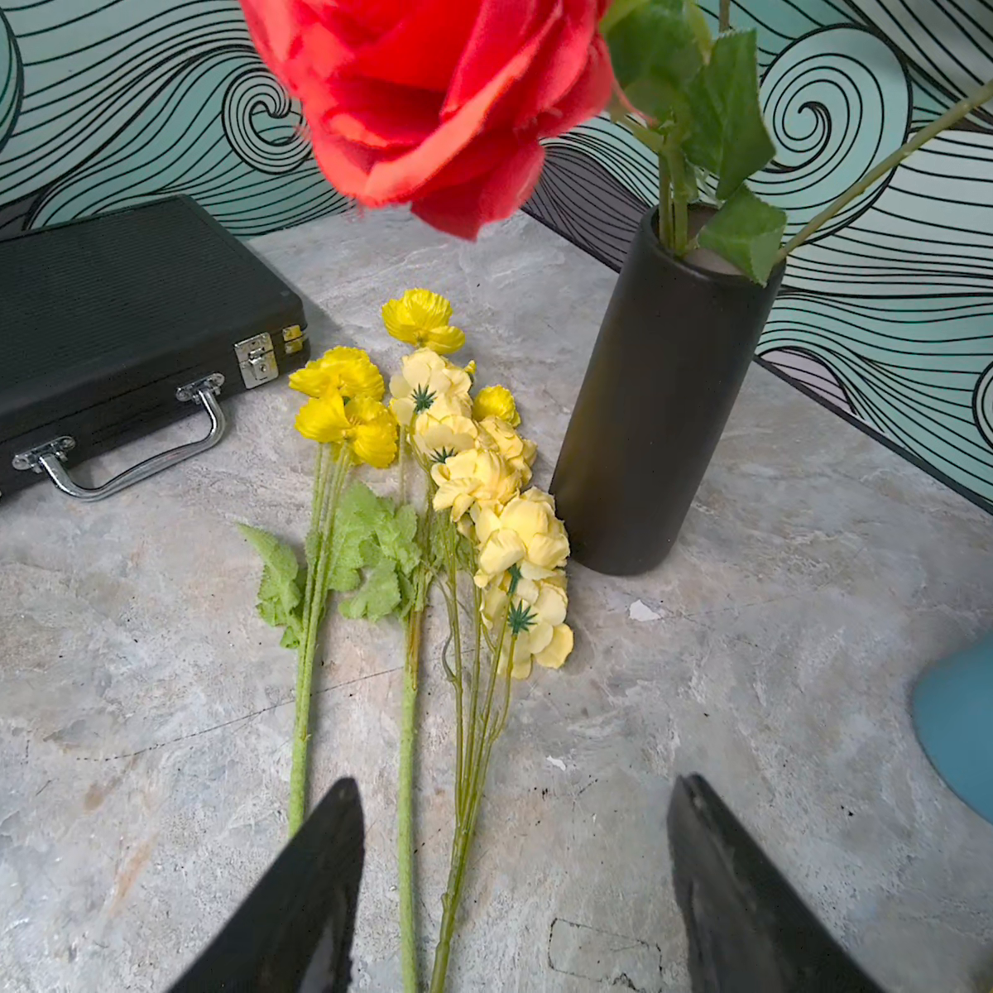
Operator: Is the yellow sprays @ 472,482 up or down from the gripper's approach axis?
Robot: down
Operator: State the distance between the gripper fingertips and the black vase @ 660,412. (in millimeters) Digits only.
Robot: 239
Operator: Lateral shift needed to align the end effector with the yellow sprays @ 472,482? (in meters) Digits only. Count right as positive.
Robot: -0.025
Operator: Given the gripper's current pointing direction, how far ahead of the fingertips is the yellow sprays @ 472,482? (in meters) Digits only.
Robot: 0.274
